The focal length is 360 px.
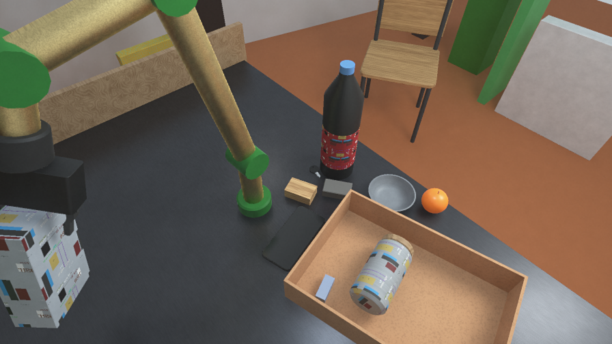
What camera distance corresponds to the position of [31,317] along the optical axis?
51.0 cm

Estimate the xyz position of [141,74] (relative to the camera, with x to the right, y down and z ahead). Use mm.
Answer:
(-487, -288, 1059)

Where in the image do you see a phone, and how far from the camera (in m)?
[293,238], 0.802 m

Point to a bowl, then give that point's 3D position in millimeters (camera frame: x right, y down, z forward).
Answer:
[392,192], at (216, 50, 895)

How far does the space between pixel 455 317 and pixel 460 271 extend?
102 millimetres

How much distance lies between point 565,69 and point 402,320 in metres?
2.147

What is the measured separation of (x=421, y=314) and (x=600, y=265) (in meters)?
1.676

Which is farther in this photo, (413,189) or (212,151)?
(212,151)

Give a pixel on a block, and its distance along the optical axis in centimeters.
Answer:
(336, 188), 87.8 centimeters

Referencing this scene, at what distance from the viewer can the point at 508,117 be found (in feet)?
8.290

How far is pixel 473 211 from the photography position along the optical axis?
2009 millimetres

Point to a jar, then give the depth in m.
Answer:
(382, 274), 0.672 m

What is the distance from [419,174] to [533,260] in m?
0.733

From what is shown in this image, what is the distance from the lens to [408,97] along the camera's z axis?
2684 millimetres

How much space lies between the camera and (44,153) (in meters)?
0.425

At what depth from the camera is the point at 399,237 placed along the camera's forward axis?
72.9cm

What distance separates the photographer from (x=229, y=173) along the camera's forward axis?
0.938m

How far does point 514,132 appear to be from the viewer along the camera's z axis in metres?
2.445

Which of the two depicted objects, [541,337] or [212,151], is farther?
[212,151]

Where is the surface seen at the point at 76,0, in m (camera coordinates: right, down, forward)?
(-0.249, -0.186, 0.388)

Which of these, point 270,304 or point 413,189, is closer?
point 270,304
